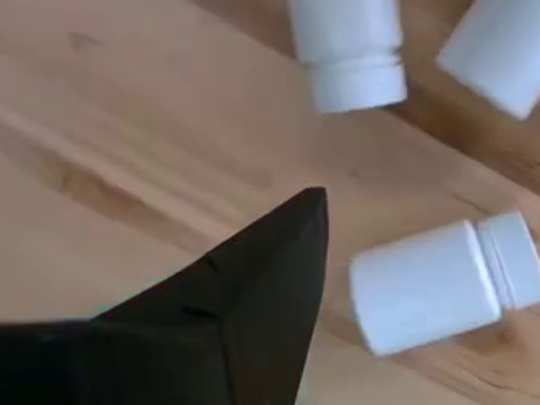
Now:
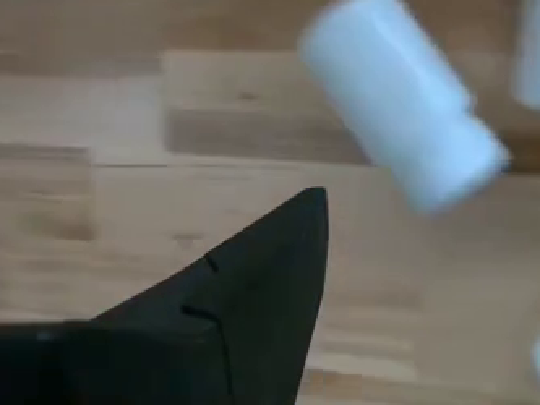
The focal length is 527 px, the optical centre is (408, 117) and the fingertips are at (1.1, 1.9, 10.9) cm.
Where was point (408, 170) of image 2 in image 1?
[324, 75]
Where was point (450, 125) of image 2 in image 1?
[376, 54]
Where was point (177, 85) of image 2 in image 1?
out of view
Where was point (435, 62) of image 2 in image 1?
out of view
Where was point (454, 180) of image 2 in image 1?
[363, 102]
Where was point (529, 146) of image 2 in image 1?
[425, 103]
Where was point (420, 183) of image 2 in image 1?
[329, 91]
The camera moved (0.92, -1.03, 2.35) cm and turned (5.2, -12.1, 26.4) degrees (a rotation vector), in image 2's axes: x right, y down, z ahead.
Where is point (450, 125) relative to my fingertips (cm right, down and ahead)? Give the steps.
In image 1: (376, 54)
Lens distortion: small
Corrected for the turn = (376, 54) rotated by (-5.2, 12.1, -26.4) degrees = (470, 96)
Disparity in y = 96 - 125 = -29 px
Pixels from centre = 96 - 117 = -21 px
Depth = (focal length * move down - pixels from centre * move ahead) / disparity = (527 * (-1.03) - (-21) * 2.35) / (-29) = (-542.81 - (-49.35)) / (-29) = -493.46 / (-29) = 17.0 cm
Right of the camera = (x - centre x) * depth / focal length = (450 - 408) * 17.0 / 527 = 1.4 cm
Down from the camera = (y - centre y) * depth / focal length = (125 - 117) * 17.0 / 527 = 0.3 cm
Offset = (right, down, depth) - fingertips = (1.4, 0.3, 17.0) - (1.1, 1.9, 10.9) = (0.3, -1.6, 6.1) cm
Would the fingertips close on that exact spot? no
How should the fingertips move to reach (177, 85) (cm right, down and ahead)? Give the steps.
In image 1: out of view, so can't triangulate
Estimated depth ~ 22.3 cm
Right of the camera = (x - centre x) * depth / focal length = (177 - 408) * 22.3 / 527 = -9.8 cm
Down from the camera = (y - centre y) * depth / focal length = (85 - 117) * 22.3 / 527 = -1.4 cm
Offset = (right, down, depth) - fingertips = (-9.8, -1.4, 22.3) - (1.1, 1.9, 10.9) = (-10.9, -3.3, 11.4) cm
Would the fingertips close on that exact spot? no
